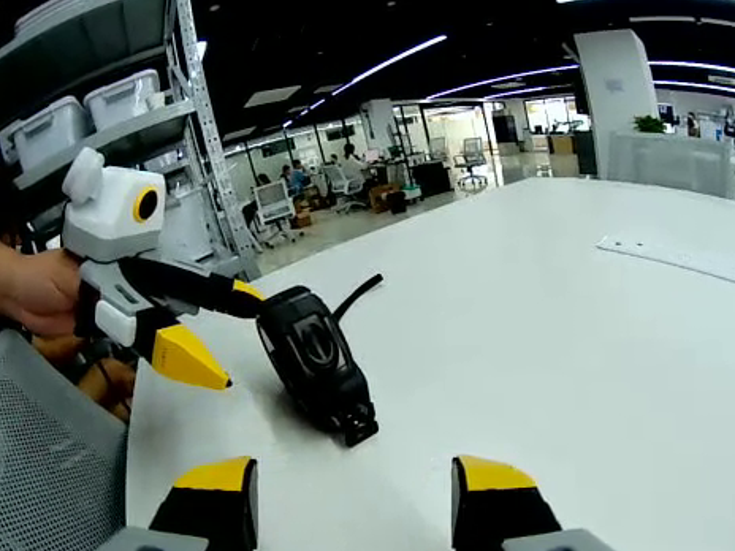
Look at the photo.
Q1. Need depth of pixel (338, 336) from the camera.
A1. Around 0.204 m

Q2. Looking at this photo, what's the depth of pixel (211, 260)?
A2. Around 1.071 m

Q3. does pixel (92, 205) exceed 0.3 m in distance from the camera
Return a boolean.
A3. False

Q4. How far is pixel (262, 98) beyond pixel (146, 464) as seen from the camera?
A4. Around 4.502 m

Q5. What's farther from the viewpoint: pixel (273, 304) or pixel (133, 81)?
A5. Pixel (133, 81)

